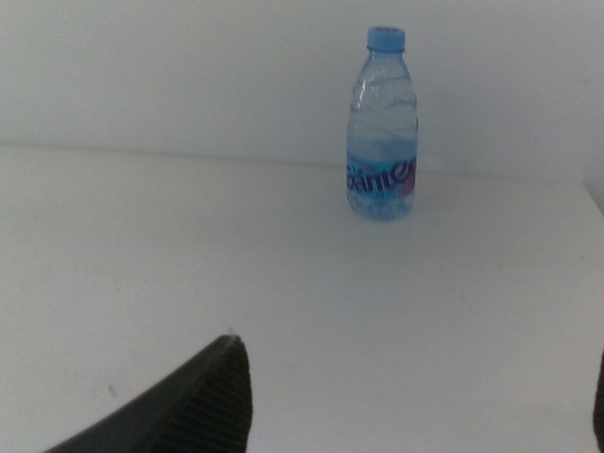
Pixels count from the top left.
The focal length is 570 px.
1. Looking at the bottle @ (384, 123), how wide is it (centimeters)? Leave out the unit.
6.1
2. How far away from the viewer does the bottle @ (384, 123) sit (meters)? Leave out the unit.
0.496
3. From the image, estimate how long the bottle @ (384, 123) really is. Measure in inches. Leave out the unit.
6.7
